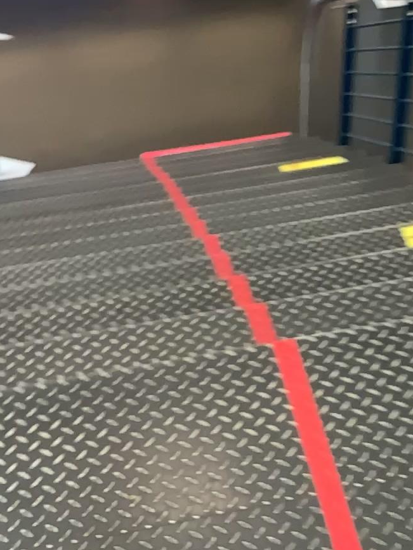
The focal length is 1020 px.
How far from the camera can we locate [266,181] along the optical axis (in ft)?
15.0

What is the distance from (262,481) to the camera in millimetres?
1881

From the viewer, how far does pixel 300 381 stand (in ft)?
6.67

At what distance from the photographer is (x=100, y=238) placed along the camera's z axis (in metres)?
3.73

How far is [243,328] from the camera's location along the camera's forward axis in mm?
2389

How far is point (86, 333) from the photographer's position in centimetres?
255

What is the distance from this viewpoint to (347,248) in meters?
3.00

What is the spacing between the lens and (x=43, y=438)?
79.5 inches

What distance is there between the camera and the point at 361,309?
2.39 meters

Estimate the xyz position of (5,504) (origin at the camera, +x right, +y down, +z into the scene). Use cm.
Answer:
(-37, 42, 188)
